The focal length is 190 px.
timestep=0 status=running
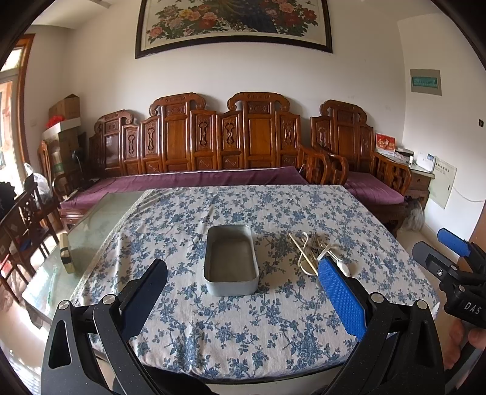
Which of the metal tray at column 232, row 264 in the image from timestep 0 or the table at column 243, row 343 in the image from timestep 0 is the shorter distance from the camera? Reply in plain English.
Comparing the metal tray at column 232, row 264 in the image from timestep 0 and the table at column 243, row 343 in the image from timestep 0, the smaller distance from the camera belongs to the table.
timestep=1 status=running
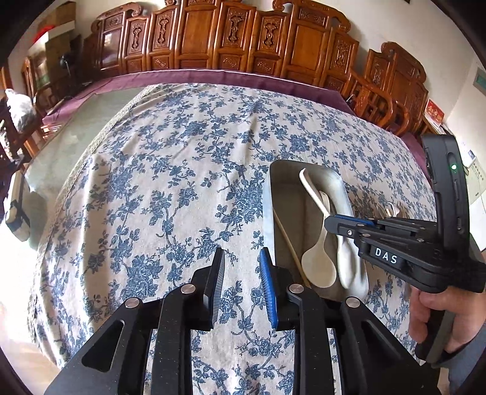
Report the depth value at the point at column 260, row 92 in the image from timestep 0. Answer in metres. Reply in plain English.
The point at column 260, row 92 in the image from timestep 0 sits 1.332 m from the camera.
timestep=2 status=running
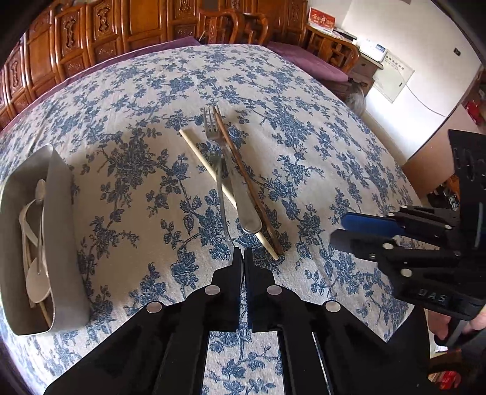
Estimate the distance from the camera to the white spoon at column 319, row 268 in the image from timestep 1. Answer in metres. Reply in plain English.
The distance from the camera to the white spoon at column 319, row 268 in the image from timestep 1 is 0.211 m.
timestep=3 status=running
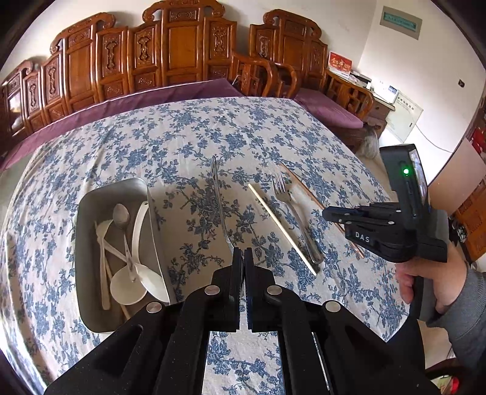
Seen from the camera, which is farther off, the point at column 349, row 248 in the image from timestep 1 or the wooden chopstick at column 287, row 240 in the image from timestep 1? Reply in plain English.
Of the point at column 349, row 248 in the image from timestep 1 and the wooden chopstick at column 287, row 240 in the image from timestep 1, the more remote from the camera is the wooden chopstick at column 287, row 240 in the image from timestep 1.
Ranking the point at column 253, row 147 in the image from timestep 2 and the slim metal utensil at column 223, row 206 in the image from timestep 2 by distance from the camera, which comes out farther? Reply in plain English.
Depth comparison of the point at column 253, row 147 in the image from timestep 2 and the slim metal utensil at column 223, row 206 in the image from timestep 2: the farther is the point at column 253, row 147 in the image from timestep 2.
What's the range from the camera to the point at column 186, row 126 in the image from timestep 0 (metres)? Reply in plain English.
By my estimate, the point at column 186, row 126 in the image from timestep 0 is 1.418 m from the camera.
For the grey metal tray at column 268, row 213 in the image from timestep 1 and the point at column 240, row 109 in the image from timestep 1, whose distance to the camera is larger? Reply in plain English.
Measured from the camera, the farther of the grey metal tray at column 268, row 213 in the image from timestep 1 and the point at column 240, row 109 in the image from timestep 1 is the point at column 240, row 109 in the image from timestep 1.
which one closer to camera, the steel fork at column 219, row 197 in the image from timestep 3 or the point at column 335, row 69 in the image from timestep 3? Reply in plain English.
Checking the steel fork at column 219, row 197 in the image from timestep 3 against the point at column 335, row 69 in the image from timestep 3, the one with less depth is the steel fork at column 219, row 197 in the image from timestep 3.
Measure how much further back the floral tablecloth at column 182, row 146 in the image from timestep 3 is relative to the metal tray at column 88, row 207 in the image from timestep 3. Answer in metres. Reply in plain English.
The extra depth of the floral tablecloth at column 182, row 146 in the image from timestep 3 over the metal tray at column 88, row 207 in the image from timestep 3 is 0.165 m.
